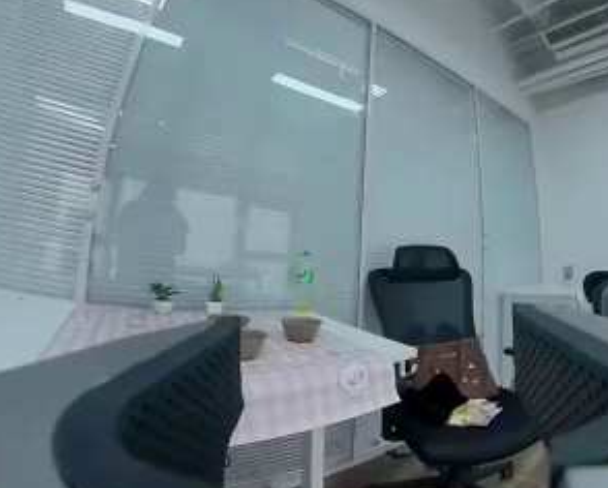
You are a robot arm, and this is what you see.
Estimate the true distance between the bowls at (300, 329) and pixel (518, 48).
369 cm.
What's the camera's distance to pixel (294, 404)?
62 cm.
